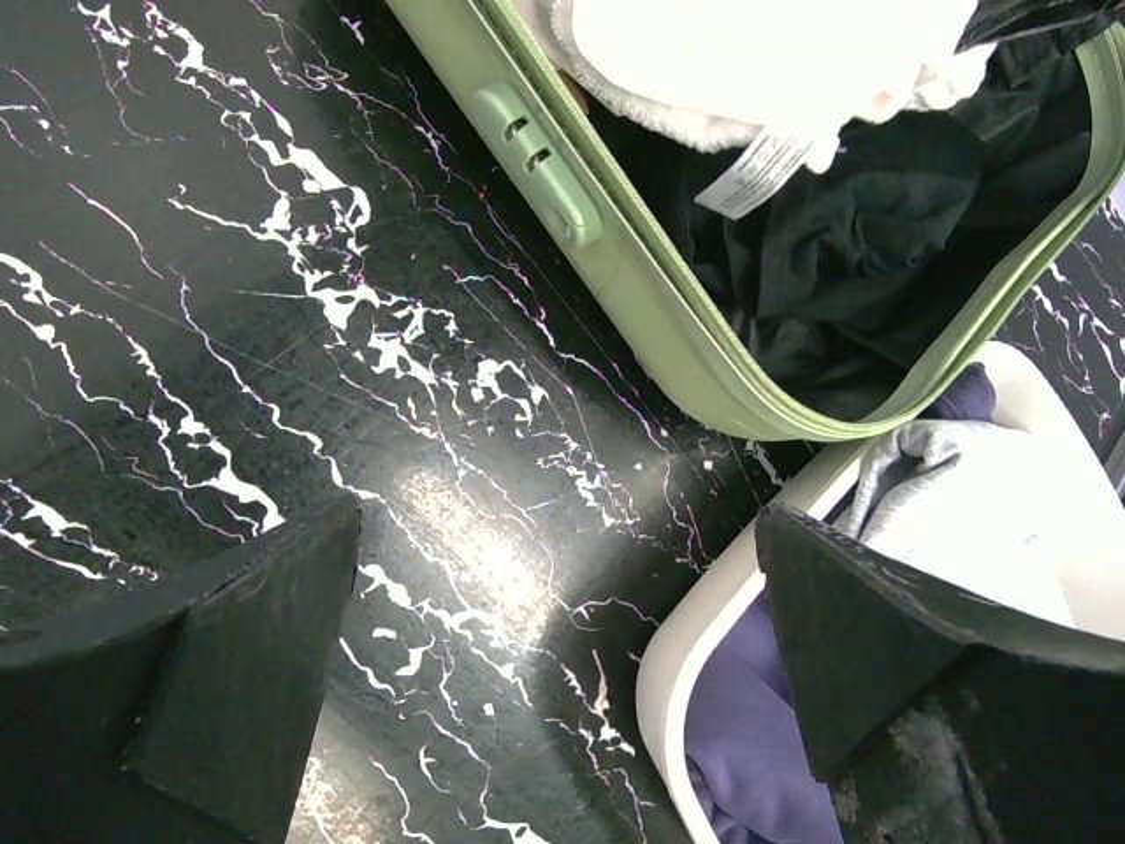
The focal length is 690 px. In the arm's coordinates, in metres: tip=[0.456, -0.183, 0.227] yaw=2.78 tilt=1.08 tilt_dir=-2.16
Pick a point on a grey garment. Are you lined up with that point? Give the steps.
Grey garment: at (955, 500)
Where the gripper would land if lowered straight down: (391, 529)
Offset right in the image ≈ 0.258 m
Offset up in the image ≈ 0.019 m
Image right, in the arm's axes = (cos(yaw), sin(yaw)) = (cos(2.78), sin(2.78)) = (-0.935, 0.354)
Image up, in the arm's axes = (-sin(yaw), cos(yaw)) = (-0.354, -0.935)
Move = offset right × image right + offset up × image up = 0.258 × (-0.935, 0.354) + 0.019 × (-0.354, -0.935) = (-0.248, 0.074) m
Goal = tip + move = (0.456, -0.183) + (-0.248, 0.074) = (0.208, -0.109) m
Distance to move = √((-0.248)² + 0.074²) = 0.259 m
Lined up (within 0.02 m)? 0.259 ≥ 0.02, so no
